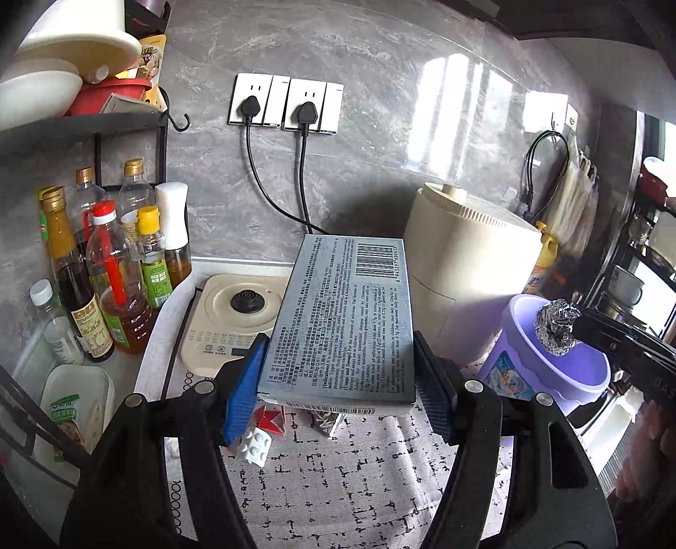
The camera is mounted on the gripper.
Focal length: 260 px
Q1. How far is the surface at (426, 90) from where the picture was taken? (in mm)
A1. 370 mm.

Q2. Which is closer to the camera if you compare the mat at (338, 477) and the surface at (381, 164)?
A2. The mat at (338, 477).

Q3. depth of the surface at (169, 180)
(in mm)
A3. 369 mm.

